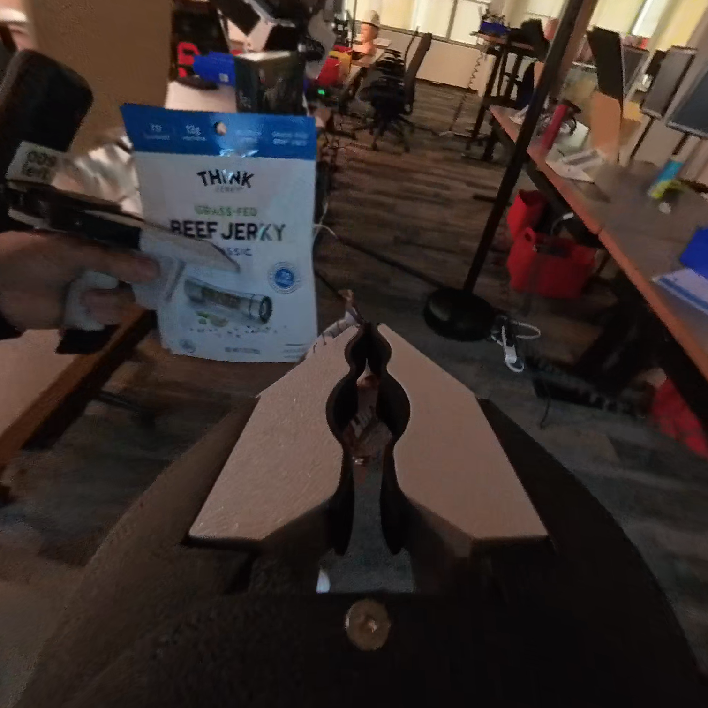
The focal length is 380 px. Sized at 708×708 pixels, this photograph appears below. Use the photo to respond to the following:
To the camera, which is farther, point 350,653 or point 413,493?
point 413,493

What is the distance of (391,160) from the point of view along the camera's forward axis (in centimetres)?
397.2

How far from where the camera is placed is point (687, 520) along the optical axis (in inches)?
51.36

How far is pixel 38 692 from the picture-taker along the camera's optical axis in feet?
0.155

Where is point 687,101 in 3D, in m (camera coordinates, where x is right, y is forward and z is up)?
(1.782, 1.985, 1.345)

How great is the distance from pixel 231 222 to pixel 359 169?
3744 mm

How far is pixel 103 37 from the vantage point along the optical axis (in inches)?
21.85

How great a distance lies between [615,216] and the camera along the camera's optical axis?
1.347 meters

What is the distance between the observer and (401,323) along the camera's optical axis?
1.955 metres

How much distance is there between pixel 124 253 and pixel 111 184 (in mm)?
431

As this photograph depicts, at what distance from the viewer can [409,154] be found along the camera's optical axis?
4245 mm

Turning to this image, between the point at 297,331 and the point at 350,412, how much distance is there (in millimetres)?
207

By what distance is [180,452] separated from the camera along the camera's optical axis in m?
1.270

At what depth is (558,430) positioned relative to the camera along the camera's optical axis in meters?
1.539

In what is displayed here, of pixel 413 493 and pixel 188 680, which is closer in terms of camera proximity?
pixel 188 680

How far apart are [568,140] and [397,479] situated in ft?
9.500

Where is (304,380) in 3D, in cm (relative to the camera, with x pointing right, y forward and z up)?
(-1.3, 10.1, -0.7)

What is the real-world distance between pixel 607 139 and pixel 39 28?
189.1 centimetres

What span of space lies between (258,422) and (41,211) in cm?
26.9

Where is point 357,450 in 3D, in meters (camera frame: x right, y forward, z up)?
(0.006, 0.537, -0.140)
